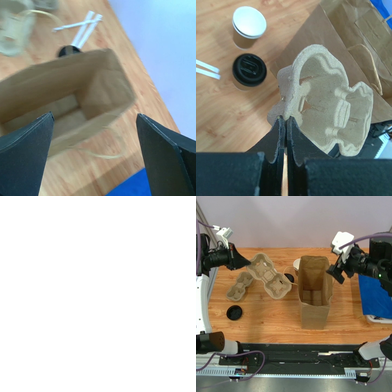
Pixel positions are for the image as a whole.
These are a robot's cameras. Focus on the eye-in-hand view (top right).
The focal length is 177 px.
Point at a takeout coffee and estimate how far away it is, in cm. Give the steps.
Pixel: (249, 70)
Opposite edges: (232, 72), (266, 70)
Span in the image = √((266 - 232)² + (72 - 70)²) = 34 px
Actual span ≈ 8.5 cm
Distance from the camera = focal length · actual span / span in the image = 177 · 8.5 / 34 = 44.2 cm
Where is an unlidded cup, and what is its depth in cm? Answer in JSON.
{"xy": [249, 22], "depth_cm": 47.2}
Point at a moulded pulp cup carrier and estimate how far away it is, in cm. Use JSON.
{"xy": [327, 110], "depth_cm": 18.3}
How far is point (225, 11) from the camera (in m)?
0.567
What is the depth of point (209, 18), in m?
0.538
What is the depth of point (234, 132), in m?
0.485
